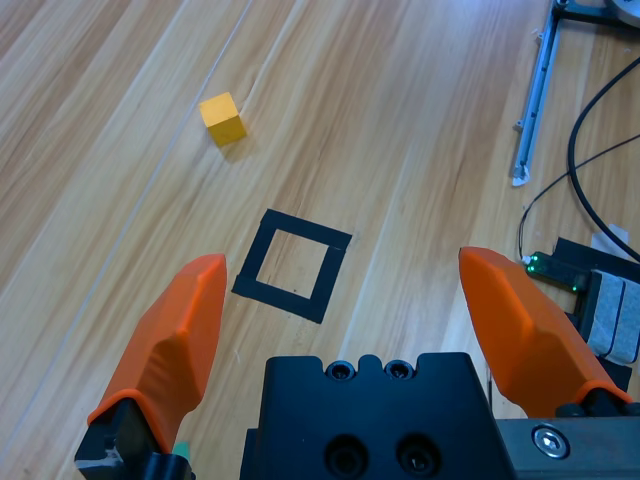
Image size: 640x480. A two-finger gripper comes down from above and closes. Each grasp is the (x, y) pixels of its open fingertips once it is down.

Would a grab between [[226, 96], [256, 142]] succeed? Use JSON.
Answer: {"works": true}

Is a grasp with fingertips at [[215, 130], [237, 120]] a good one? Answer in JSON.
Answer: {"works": false, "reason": "too_narrow"}

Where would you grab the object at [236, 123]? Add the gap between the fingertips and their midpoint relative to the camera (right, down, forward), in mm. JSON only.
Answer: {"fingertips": [[203, 134], [249, 115]], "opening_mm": 60, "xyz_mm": [-114, -145, 482]}

